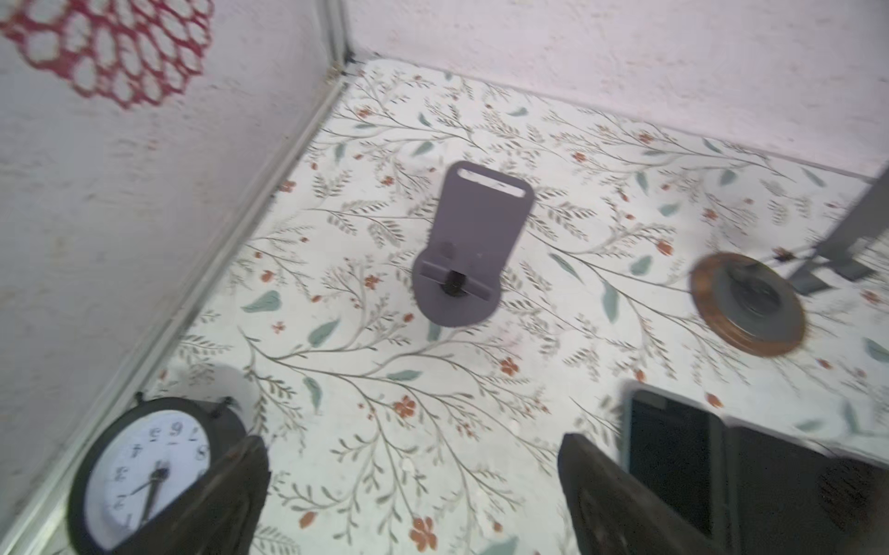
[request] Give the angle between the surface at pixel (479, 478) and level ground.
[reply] 0°.
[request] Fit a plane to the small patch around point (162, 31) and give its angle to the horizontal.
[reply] 88°.
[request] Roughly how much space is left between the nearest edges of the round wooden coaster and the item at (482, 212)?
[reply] 7 inches.
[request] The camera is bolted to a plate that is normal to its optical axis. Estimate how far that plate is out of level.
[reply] 27°.
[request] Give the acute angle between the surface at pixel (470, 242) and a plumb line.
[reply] 35°.
